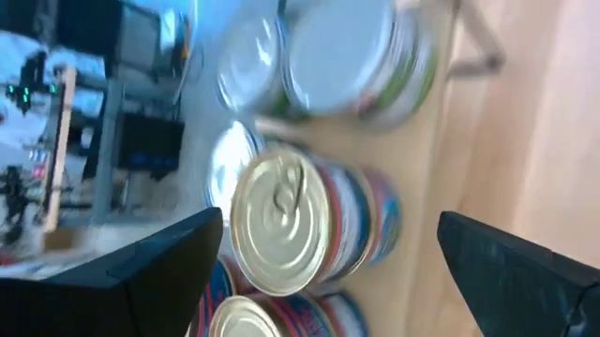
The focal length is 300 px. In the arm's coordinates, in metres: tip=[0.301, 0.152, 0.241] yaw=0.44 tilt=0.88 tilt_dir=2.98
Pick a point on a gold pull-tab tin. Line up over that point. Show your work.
Gold pull-tab tin: at (280, 220)
Spot straight below the gripper: (501, 210)
Offset right in the picture ≈ -0.064 m
Offset up in the picture ≈ -0.003 m
Picture right, in the arm's axes = (cos(yaw), sin(yaw)) = (cos(0.44), sin(0.44)) = (0.905, 0.426)
Picture up, in the arm's axes = (-sin(yaw), cos(yaw)) = (-0.426, 0.905)
Move = offset right · picture right + offset up · picture up = -0.064 · (0.905, 0.426) + (-0.003) · (-0.426, 0.905) = (-0.057, -0.030) m
Goal = tip + move = (0.301, 0.152) + (-0.057, -0.030) = (0.244, 0.122) m
Length of the move = √((-0.057)² + (-0.030)²) = 0.064 m
Lined up before moving (within 0.02 m)? 0.064 ≥ 0.02, so no
